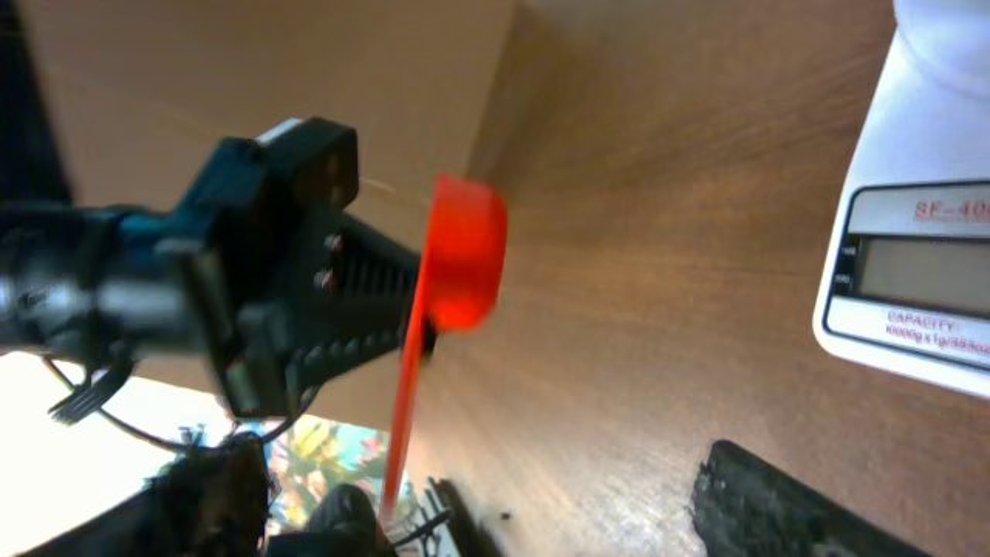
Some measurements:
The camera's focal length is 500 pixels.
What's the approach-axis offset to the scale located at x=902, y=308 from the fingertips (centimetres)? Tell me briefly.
Estimated 7.6 cm.

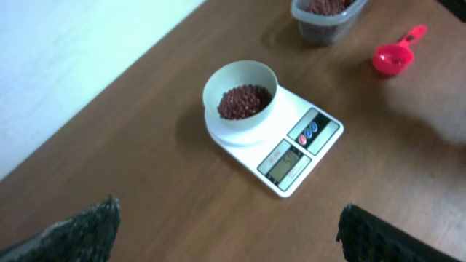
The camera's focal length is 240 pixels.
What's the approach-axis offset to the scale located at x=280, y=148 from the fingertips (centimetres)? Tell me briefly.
Estimated 25.3 cm.

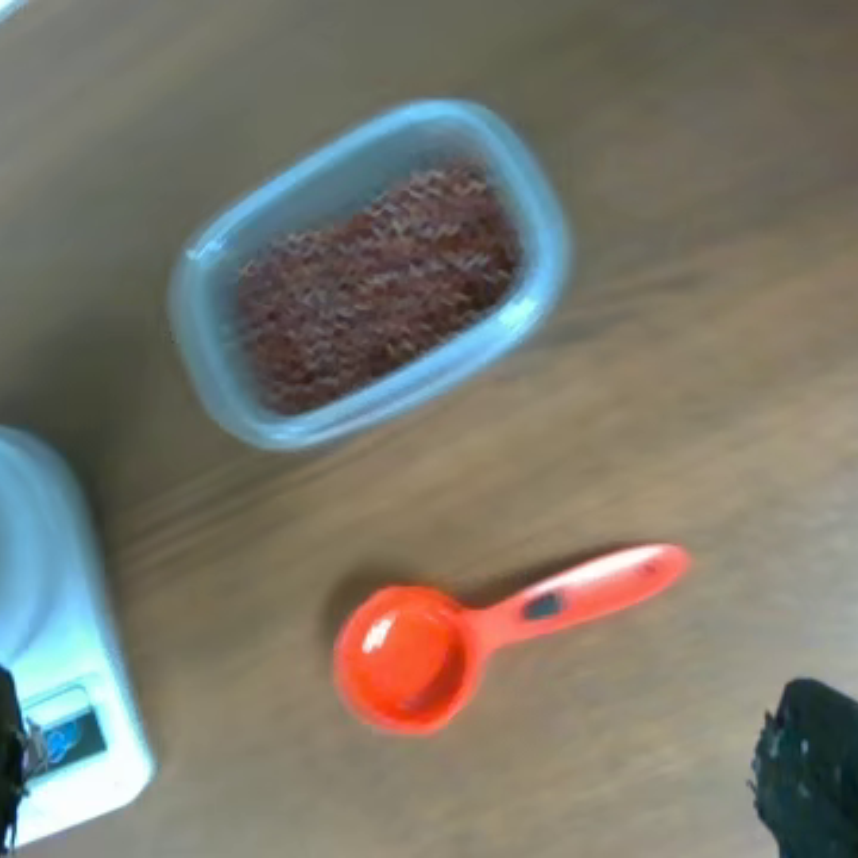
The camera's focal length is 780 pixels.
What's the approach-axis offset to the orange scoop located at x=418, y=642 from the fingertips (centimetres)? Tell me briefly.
Estimated 19.9 cm.

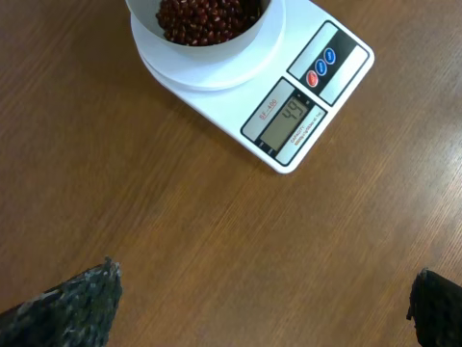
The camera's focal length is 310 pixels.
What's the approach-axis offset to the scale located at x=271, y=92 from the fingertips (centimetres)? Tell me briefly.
Estimated 22.8 cm.

